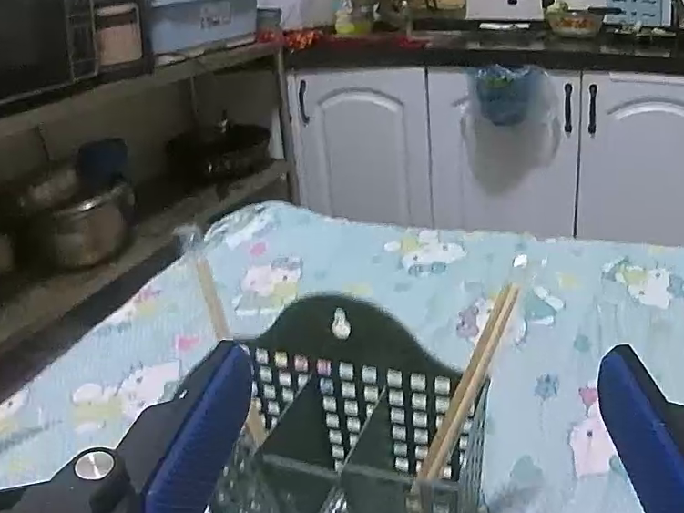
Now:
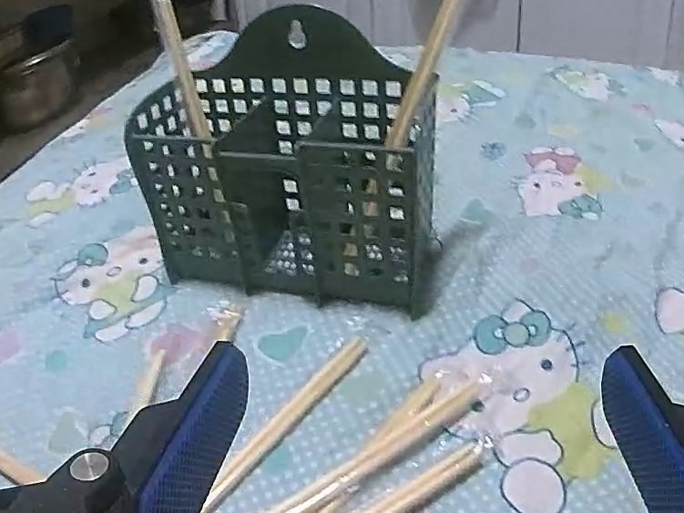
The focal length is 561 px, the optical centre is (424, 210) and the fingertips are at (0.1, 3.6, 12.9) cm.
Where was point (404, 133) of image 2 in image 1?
[448, 453]
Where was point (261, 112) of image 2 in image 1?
[309, 392]
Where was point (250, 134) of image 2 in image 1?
[299, 417]
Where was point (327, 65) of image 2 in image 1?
[373, 355]
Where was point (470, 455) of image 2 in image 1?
out of view
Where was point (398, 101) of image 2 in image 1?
[446, 402]
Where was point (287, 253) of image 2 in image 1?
out of view
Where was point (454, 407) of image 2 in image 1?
out of view
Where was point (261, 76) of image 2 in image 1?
[307, 356]
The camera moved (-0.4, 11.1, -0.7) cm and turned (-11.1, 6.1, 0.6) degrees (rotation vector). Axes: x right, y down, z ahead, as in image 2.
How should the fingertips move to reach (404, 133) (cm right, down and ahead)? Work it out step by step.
Match in image 1: (448, 453)
Lens distortion: large, but it mostly cancels out here
Without the rotation = (448, 453) rotated by (11.1, -6.1, -0.6) degrees = (390, 333)
Parallax in y = 333 - 133 = 200 px
Pixels from centre = 333 - 210 = 123 px
Depth = (focal length * move down - pixels from centre * move ahead) / parallax = (561 * 11.1 - 123 * (-0.7)) / 200 = (6227.1 - (-86.1)) / 200 = 6313.2 / 200 = 31.6 cm
Right of the camera = (x - centre x) * depth / focal length = (404 - 424) * 31.6 / 561 = -1.1 cm
Down from the camera = (y - centre y) * depth / focal length = (133 - 210) * 31.6 / 561 = -4.3 cm
From the fingertips = (right, down, depth) - fingertips = (-1.1, -4.3, 31.6) - (0.1, 3.6, 12.9) = (-1.2, -7.9, 18.7) cm
Between the fingers? no
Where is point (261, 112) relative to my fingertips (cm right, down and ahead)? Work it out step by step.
Match in image 1: (309, 392)
Lens distortion: too large to triangulate
Estimated depth ~ 33.6 cm
Right of the camera ~ -10.2 cm
Down from the camera ~ -6.1 cm
From the fingertips = (right, down, depth) - fingertips = (-10.2, -6.1, 33.6) - (0.1, 3.6, 12.9) = (-10.3, -9.7, 20.7) cm
Between the fingers? no
